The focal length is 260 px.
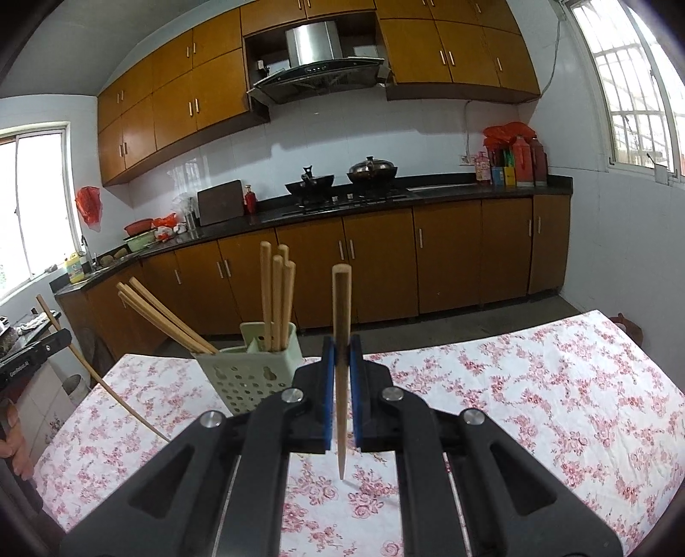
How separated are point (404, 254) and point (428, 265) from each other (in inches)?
6.17

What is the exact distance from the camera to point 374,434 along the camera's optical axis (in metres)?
0.062

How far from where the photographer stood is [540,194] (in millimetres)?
1209

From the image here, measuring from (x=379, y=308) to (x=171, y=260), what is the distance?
4.637 feet

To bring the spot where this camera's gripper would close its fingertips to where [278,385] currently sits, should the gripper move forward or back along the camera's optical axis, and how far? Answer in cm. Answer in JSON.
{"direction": "forward", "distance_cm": 16.3}

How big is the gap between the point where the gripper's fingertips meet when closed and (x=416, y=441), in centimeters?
7.8

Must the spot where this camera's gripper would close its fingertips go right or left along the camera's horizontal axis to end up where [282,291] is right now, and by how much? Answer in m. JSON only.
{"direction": "left", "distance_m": 0.050}

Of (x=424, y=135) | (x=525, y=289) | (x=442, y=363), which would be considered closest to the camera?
(x=442, y=363)

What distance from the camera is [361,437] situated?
0.061 metres

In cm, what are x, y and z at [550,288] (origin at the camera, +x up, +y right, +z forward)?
(-6.5, 156.0, 150.8)

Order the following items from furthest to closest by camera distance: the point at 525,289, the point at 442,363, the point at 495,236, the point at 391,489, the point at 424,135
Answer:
the point at 424,135 > the point at 525,289 > the point at 495,236 > the point at 442,363 > the point at 391,489

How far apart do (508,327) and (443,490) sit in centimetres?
164.4

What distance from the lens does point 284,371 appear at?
11.04 inches

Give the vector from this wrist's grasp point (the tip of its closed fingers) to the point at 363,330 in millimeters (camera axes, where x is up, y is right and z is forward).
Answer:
(-282, 137, 1506)

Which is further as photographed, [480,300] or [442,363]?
[480,300]

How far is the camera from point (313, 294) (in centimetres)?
155.2

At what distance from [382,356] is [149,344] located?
1.880 meters

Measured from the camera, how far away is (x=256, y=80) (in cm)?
138.4

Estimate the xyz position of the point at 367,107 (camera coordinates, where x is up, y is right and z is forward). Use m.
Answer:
(1.245, 0.190, 1.609)

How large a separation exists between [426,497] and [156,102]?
91.13 inches

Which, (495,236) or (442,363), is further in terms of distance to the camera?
(495,236)

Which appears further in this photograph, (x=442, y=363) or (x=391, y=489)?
(x=442, y=363)

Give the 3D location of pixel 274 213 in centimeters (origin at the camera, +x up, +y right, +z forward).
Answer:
(42.5, -42.8, 161.8)

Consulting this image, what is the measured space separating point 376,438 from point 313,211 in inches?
56.10

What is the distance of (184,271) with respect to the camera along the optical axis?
1.538m

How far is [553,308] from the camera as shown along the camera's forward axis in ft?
4.484

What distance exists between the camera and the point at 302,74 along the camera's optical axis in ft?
3.886
